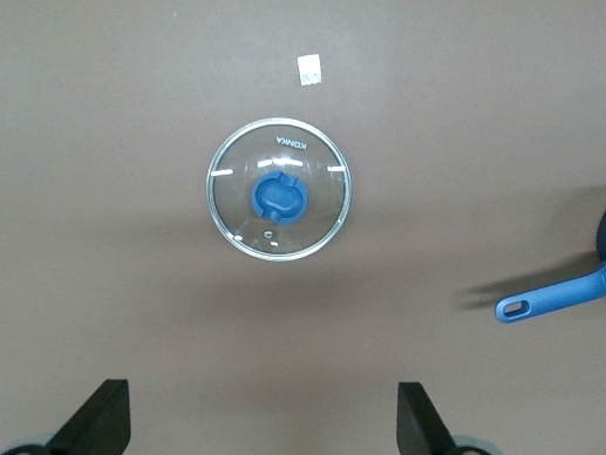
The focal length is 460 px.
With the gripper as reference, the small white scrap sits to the right.
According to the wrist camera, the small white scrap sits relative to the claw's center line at 202 mm up.
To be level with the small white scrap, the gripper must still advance 379 mm.
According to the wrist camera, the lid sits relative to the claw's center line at 77 mm up.
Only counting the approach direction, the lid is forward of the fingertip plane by 342 mm.
